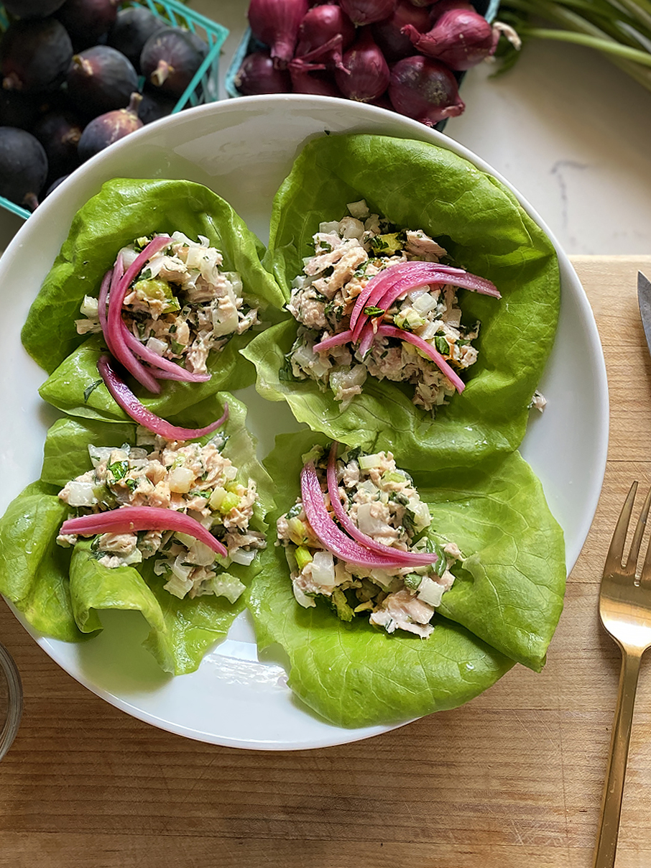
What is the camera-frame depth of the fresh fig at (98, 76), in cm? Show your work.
Edge pixels: (99, 45), (98, 115)
Real span parallel to the image plane ≈ 3.3 cm
Span in the image = √((99 − 98)² + (115 − 45)²) = 70 px
Focal length ≈ 1370 px
Depth = focal length × real span / span in the image = 1370 × 3.3 / 70 = 64.6 cm
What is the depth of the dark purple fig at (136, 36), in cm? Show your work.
Edge pixels: (149, 9), (119, 51)
Real span parallel to the image plane ≈ 2.5 cm
Span in the image = √((149 − 119)² + (51 − 9)²) = 52 px
Depth = focal length × real span / span in the image = 1370 × 2.5 / 52 = 65.9 cm
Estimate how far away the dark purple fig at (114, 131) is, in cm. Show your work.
Edge pixels: (140, 94), (80, 161)
Real span parallel to the image plane ≈ 4.2 cm
Span in the image = √((140 − 80)² + (161 − 94)²) = 90 px
Depth = focal length × real span / span in the image = 1370 × 4.2 / 90 = 63.9 cm
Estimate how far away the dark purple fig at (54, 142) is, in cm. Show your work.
Edge pixels: (49, 112), (70, 172)
Real span parallel to the image plane ≈ 3.0 cm
Span in the image = √((70 − 49)² + (172 − 112)²) = 64 px
Depth = focal length × real span / span in the image = 1370 × 3.0 / 64 = 64.2 cm
